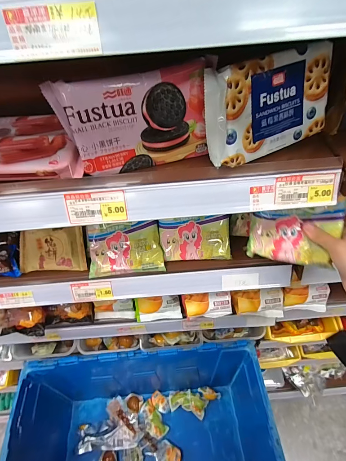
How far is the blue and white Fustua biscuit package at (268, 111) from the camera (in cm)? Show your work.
Edges: (204, 103), (326, 103)
Real span ≈ 14.5 cm
Span in the image = 326 − 204 = 122 px
Focal length ≈ 270 px
Depth = focal length × real span / span in the image = 270 × 14.5 / 122 = 32.1 cm
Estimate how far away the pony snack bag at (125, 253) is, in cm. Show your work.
Edges: (88, 252), (160, 245)
Real span ≈ 12.7 cm
Span in the image = √((160 − 88)² + (252 − 245)²) = 72 px
Depth = focal length × real span / span in the image = 270 × 12.7 / 72 = 47.6 cm
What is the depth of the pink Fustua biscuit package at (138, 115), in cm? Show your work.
Edges: (40, 90), (217, 62)
Real span ≈ 21.0 cm
Span in the image = √((217 − 40)² + (90 − 62)²) = 179 px
Depth = focal length × real span / span in the image = 270 × 21.0 / 179 = 31.7 cm
